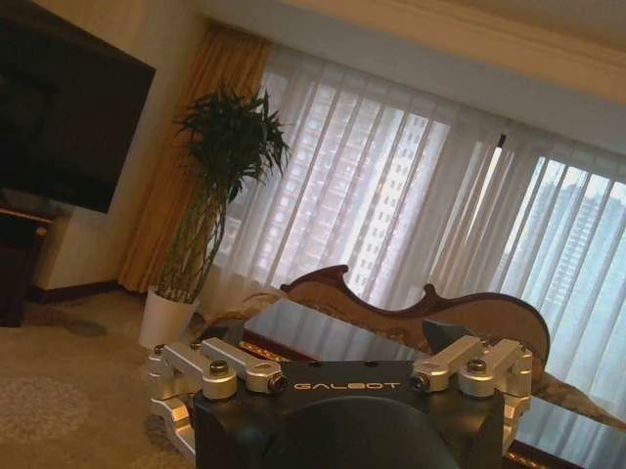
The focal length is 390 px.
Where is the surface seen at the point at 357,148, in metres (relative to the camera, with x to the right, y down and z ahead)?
(0.355, -0.716, 3.072)

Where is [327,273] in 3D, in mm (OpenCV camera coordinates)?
(92, 229, 2489)

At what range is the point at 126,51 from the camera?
2.361 m

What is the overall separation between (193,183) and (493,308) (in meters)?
2.316

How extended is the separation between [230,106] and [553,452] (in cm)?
221.7

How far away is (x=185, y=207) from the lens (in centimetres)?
302.7

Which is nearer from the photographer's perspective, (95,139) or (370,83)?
(95,139)

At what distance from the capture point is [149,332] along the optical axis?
234.5 centimetres

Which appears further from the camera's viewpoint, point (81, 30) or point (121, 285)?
point (121, 285)

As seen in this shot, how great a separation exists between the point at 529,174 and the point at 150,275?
3.092 meters

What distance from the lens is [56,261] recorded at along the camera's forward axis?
7.985ft

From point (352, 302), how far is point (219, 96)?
1.531 m

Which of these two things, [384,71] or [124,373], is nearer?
[124,373]

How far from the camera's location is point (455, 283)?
2.992m

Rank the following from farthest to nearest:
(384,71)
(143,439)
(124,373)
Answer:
1. (384,71)
2. (124,373)
3. (143,439)

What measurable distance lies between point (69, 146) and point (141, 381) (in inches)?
52.59

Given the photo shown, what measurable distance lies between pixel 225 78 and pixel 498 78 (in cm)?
195.9

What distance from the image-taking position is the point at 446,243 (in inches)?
118.09

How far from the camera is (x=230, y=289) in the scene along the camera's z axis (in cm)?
317.8

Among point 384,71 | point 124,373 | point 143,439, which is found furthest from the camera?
point 384,71

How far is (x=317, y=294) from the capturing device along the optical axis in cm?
243.4

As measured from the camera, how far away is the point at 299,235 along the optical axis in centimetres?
311.5

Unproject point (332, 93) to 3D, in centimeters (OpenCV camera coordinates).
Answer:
(15.4, -116.5, 309.8)
